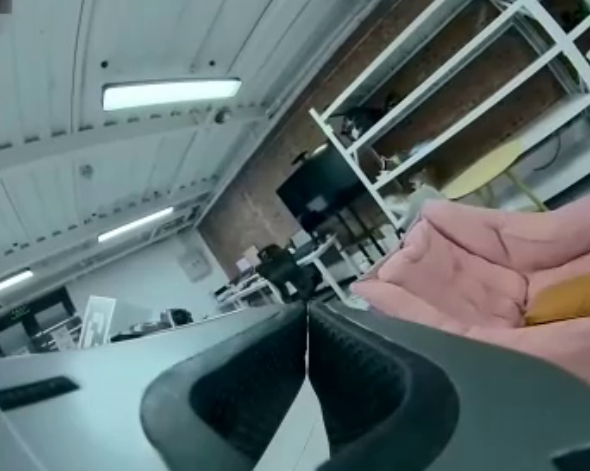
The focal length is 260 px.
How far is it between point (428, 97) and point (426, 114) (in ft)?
0.575

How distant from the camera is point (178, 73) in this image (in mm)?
1903

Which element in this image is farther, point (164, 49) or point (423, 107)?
point (423, 107)

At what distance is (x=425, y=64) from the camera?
1973 millimetres

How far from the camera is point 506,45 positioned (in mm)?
1472

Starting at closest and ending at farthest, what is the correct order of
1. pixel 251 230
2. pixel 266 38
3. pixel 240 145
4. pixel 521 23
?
pixel 521 23, pixel 266 38, pixel 240 145, pixel 251 230

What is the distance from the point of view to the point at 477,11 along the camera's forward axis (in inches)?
56.89

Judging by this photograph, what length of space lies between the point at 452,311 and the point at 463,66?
2.302 meters

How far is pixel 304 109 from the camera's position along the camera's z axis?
303.5cm

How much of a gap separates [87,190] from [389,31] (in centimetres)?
379.5

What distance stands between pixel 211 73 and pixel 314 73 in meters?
1.237

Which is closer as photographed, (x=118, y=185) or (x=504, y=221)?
(x=504, y=221)

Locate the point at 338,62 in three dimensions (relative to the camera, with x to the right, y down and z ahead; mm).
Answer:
(491, -1932, 2488)

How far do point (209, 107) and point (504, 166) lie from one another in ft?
9.403

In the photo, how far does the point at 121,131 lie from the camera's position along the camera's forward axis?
200.7 cm

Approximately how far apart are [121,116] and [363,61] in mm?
2506

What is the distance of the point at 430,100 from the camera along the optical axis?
2123 mm

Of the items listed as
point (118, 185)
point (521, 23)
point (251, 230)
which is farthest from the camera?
point (251, 230)

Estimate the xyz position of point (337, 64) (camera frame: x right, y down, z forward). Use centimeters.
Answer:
(47.4, -192.4, 251.2)

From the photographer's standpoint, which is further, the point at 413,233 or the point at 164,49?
the point at 164,49

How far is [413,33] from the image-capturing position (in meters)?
1.513

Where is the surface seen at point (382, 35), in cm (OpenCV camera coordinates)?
(89.6, -202.3, 207.3)

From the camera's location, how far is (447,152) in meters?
2.262
